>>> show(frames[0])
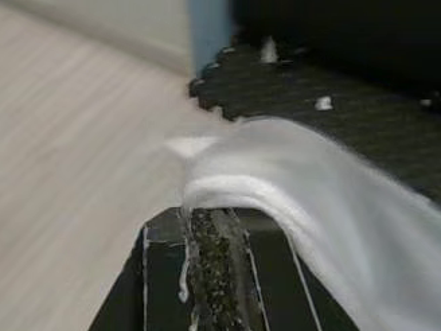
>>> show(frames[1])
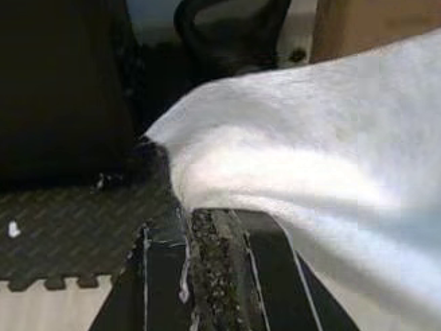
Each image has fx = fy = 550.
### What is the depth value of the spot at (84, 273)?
about 845 mm

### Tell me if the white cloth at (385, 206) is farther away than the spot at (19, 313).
no

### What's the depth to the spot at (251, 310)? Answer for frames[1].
about 69 mm

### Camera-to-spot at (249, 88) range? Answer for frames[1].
about 106 mm

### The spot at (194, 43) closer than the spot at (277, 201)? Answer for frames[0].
no

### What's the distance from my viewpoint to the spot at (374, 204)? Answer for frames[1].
about 104 mm

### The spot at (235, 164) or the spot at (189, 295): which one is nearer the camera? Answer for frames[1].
the spot at (189, 295)

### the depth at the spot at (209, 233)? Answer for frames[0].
about 80 mm

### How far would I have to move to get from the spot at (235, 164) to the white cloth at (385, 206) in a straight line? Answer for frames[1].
about 28 mm

